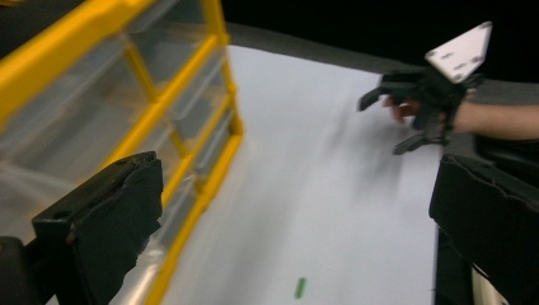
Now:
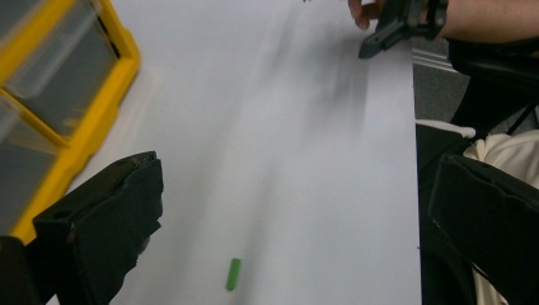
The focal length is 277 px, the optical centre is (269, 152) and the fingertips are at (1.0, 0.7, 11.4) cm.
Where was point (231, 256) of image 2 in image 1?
[300, 276]
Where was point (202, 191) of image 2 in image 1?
[281, 230]
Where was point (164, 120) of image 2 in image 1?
[257, 179]
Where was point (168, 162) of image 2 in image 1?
[259, 208]
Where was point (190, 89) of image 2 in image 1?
[274, 158]
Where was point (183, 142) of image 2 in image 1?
[269, 196]
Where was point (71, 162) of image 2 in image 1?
[204, 203]
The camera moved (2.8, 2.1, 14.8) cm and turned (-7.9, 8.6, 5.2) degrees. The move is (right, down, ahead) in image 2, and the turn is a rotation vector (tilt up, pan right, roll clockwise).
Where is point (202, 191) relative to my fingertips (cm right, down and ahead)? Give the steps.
In image 1: (281, 230)
Lens distortion: small
Corrected for the turn = (281, 230) rotated by (7.9, -8.6, -5.2) degrees = (245, 191)
Shift in x = 245 - 202 = 43 px
Pixels from centre = 245 - 269 = -24 px
Depth = (focal length · move right - pixels from centre · move ahead) / shift = (277 · 2.8 - (-24) · 14.8) / 43 = (775.6 - (-355.2)) / 43 = 1130.8 / 43 = 26.3 cm
Right of the camera = (x - centre x) · depth / focal length = (202 - 269) · 26.3 / 277 = -6.4 cm
Down from the camera = (y - centre y) · depth / focal length = (191 - 152) · 26.3 / 277 = 3.7 cm
Offset = (right, down, depth) - fingertips = (-6.4, 3.7, 26.3) - (1.0, 0.7, 11.4) = (-7.4, 3.0, 14.9) cm
Is that point where the fingertips would close? no
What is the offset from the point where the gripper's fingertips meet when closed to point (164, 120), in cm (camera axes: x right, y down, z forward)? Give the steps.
In image 1: (257, 179)
Lens distortion: small
Corrected for the turn = (257, 179) rotated by (7.9, -8.6, -5.2) degrees = (216, 144)
Shift in x = 216 - 164 = 52 px
Pixels from centre = 216 - 269 = -53 px
Depth = (focal length · move right - pixels from centre · move ahead) / shift = (277 · 2.8 - (-53) · 14.8) / 52 = (775.6 - (-784.4)) / 52 = 1560 / 52 = 30.0 cm
Right of the camera = (x - centre x) · depth / focal length = (164 - 269) · 30.0 / 277 = -11.4 cm
Down from the camera = (y - centre y) · depth / focal length = (120 - 152) · 30.0 / 277 = -3.5 cm
Offset = (right, down, depth) - fingertips = (-11.4, -3.5, 30.0) - (1.0, 0.7, 11.4) = (-12.4, -4.2, 18.6) cm
Is that point where the fingertips would close? no
